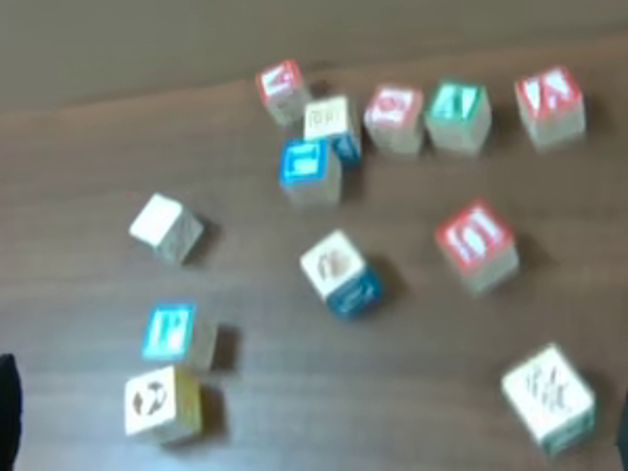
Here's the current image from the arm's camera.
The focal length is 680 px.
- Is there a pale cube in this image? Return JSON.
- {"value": true}
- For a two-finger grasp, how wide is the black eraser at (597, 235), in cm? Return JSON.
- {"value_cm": null}
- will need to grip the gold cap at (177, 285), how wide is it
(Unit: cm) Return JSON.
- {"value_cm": null}
